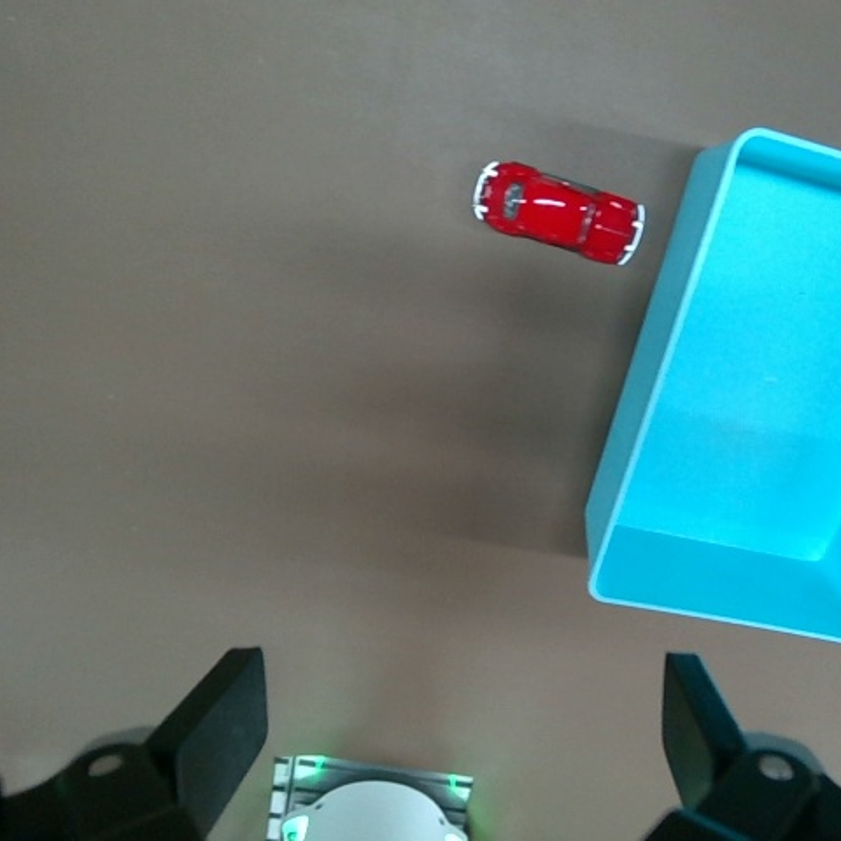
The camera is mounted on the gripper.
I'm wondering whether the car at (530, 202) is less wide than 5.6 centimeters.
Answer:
yes
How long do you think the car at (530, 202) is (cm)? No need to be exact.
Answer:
12 centimeters
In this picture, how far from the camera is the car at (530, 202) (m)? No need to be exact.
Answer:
0.44 meters
